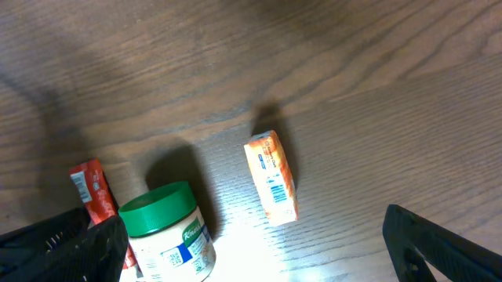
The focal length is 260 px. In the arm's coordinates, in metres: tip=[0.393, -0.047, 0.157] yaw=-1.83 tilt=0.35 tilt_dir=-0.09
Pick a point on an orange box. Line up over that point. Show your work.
Orange box: pixel (272, 178)
Going straight down, the gripper lands at: (257, 171)
Error right in the picture ≈ 0.012 m
Error up in the picture ≈ -0.005 m
Picture right, in the arm's axes = (cos(yaw), sin(yaw)) = (cos(-1.83), sin(-1.83)) = (-0.256, -0.967)
Picture up, in the arm's axes = (-sin(yaw), cos(yaw)) = (0.967, -0.256)
Move = error right × picture right + error up × picture up = 0.012 × (-0.256, -0.967) + (-0.005) × (0.967, -0.256) = (-0.008, -0.010) m
New position = tip + move = (0.393, -0.047) + (-0.008, -0.010) = (0.385, -0.057) m
Distance to move = √((-0.008)² + (-0.010)²) = 0.013 m
Lined up before the move (within 0.02 m)? 0.013 < 0.02, so yes
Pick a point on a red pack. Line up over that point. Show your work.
Red pack: pixel (86, 173)
Going straight down, the gripper lands at: (257, 171)
Error right in the picture ≈ -0.179 m
Error up in the picture ≈ -0.015 m
Picture right, in the arm's axes = (cos(yaw), sin(yaw)) = (cos(-1.83), sin(-1.83)) = (-0.256, -0.967)
Picture up, in the arm's axes = (-sin(yaw), cos(yaw)) = (0.967, -0.256)
Move = error right × picture right + error up × picture up = -0.179 × (-0.256, -0.967) + (-0.015) × (0.967, -0.256) = (0.031, 0.177) m
New position = tip + move = (0.393, -0.047) + (0.031, 0.177) = (0.424, 0.130) m
Distance to move = √(0.031² + 0.177²) = 0.180 m
Lined up before the move (within 0.02 m)? 0.180 ≥ 0.02, so no
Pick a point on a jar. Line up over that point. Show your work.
Jar: pixel (169, 239)
Going straight down, the gripper lands at: (257, 171)
Error right in the picture ≈ -0.071 m
Error up in the picture ≈ -0.056 m
Picture right, in the arm's axes = (cos(yaw), sin(yaw)) = (cos(-1.83), sin(-1.83)) = (-0.256, -0.967)
Picture up, in the arm's axes = (-sin(yaw), cos(yaw)) = (0.967, -0.256)
Move = error right × picture right + error up × picture up = -0.071 × (-0.256, -0.967) + (-0.056) × (0.967, -0.256) = (-0.036, 0.083) m
New position = tip + move = (0.393, -0.047) + (-0.036, 0.083) = (0.357, 0.036) m
Distance to move = √((-0.036)² + 0.083²) = 0.090 m
Lined up before the move (within 0.02 m)? 0.090 ≥ 0.02, so no
